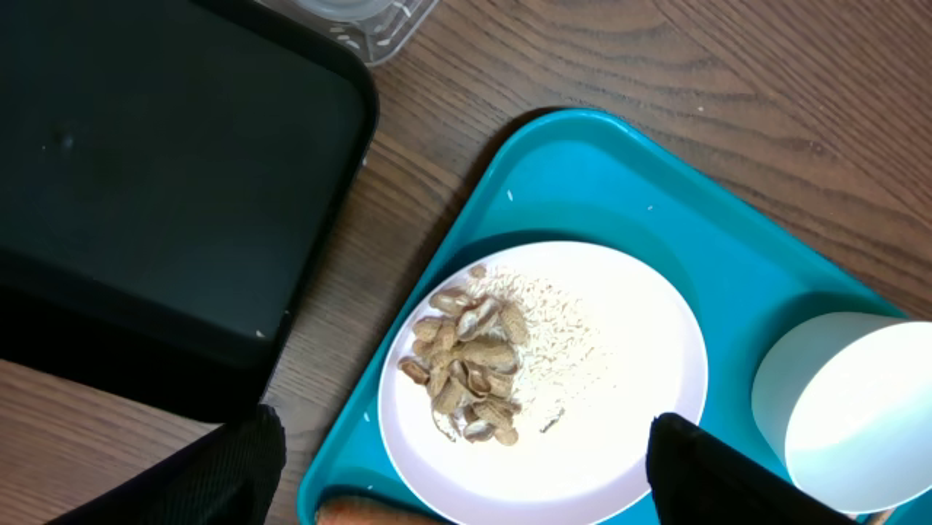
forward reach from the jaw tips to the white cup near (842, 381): 165 mm
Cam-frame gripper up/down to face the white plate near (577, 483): down
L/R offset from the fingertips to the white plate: 70 mm right
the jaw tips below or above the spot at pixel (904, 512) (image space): above
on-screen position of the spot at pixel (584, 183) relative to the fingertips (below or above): above
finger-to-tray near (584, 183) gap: 185 mm
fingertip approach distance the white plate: 135 mm
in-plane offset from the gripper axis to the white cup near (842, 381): 239 mm right, then 126 mm down
